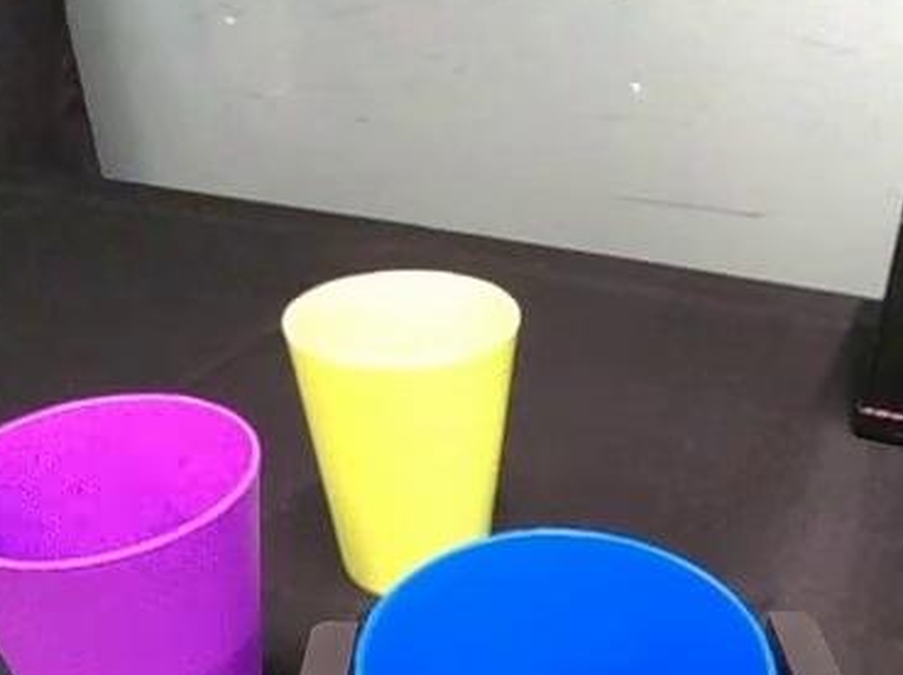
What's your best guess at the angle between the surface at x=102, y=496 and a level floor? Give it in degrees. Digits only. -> 86
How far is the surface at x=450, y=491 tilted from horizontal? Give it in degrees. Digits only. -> 82
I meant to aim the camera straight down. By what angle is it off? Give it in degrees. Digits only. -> 66
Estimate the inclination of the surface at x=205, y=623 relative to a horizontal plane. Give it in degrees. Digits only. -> 83
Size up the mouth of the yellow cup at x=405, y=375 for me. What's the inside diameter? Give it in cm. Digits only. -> 6.0
